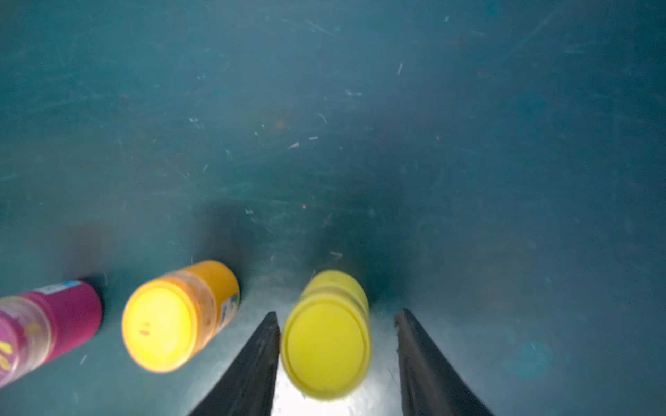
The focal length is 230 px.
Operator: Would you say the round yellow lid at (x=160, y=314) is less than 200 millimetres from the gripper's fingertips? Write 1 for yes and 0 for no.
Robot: 1
